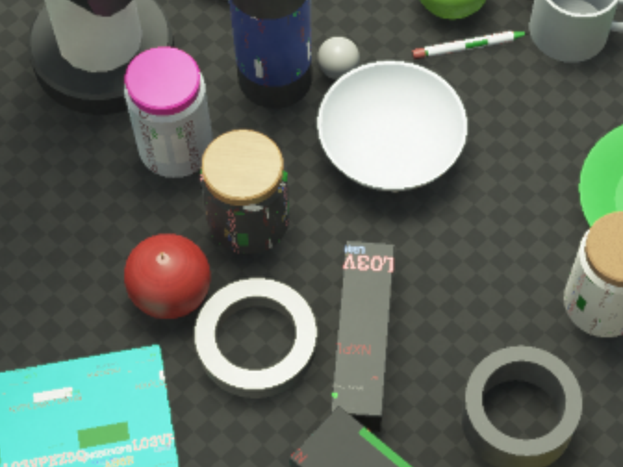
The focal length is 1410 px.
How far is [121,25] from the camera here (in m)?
1.38

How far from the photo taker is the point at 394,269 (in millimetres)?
1359

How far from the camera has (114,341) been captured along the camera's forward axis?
4.360 ft

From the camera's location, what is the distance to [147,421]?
127.9 centimetres

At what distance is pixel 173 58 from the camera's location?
1323mm

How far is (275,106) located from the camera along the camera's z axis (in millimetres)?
1443

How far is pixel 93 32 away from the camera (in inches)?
53.93

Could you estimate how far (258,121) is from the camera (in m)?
1.44

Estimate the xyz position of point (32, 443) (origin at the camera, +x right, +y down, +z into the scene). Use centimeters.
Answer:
(-24.9, 18.8, 127.1)

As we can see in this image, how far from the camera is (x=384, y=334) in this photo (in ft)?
4.21
